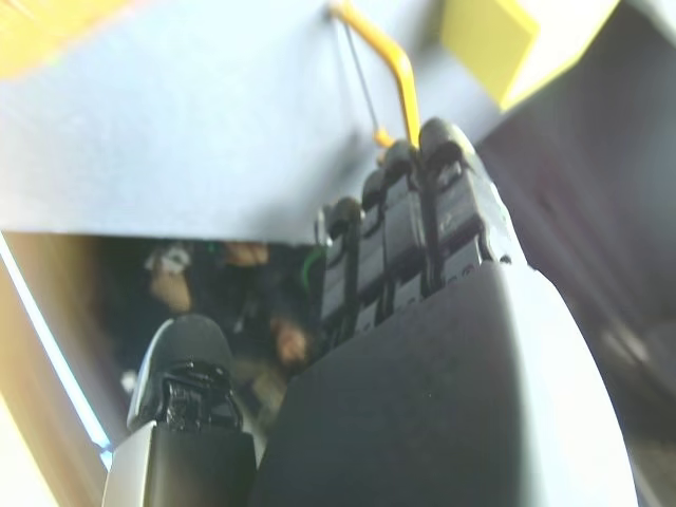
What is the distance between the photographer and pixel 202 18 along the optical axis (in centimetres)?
17.6

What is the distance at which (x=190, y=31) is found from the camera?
0.582 ft

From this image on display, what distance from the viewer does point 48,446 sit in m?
0.300

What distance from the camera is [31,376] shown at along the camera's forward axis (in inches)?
12.79

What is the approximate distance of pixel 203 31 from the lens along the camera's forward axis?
182 millimetres

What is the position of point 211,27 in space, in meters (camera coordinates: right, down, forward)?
(-0.080, -0.129, 0.184)

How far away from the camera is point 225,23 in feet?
0.613

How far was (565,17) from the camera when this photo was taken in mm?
237

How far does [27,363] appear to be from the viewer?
330 millimetres

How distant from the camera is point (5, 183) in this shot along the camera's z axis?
176 millimetres
